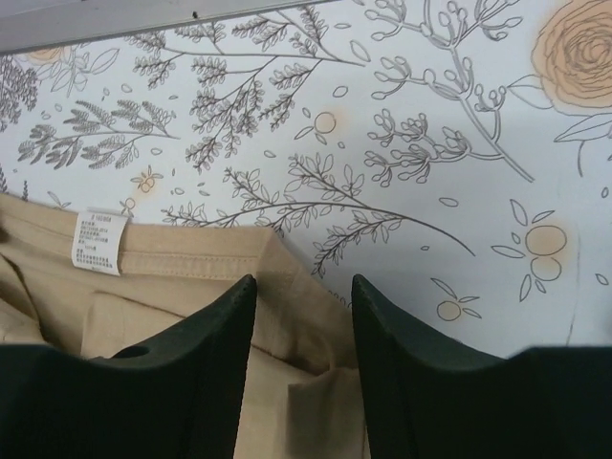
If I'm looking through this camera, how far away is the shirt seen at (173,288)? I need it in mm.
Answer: 181 mm
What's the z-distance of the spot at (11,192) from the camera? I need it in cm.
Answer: 21.8 cm
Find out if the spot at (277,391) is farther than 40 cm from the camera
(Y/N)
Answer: N
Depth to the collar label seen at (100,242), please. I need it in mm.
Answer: 192 mm
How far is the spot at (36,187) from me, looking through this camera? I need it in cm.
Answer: 21.1 cm
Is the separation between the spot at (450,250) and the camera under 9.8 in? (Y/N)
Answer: Y
